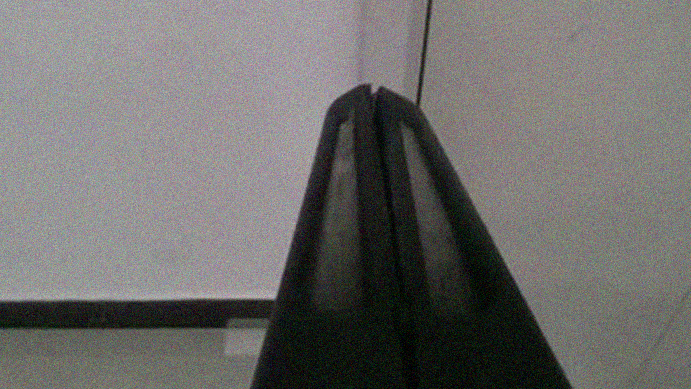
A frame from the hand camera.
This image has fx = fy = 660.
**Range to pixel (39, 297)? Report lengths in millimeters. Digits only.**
1049

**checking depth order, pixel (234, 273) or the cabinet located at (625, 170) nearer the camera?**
cabinet located at (625, 170)

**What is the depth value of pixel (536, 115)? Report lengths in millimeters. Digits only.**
447

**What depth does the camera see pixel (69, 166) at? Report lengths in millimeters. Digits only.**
857

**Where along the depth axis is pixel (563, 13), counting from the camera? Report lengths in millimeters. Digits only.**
391

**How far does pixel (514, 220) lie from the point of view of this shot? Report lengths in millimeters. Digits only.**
523

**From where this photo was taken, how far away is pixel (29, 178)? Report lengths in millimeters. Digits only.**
867

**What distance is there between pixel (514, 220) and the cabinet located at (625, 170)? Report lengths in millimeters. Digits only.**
89

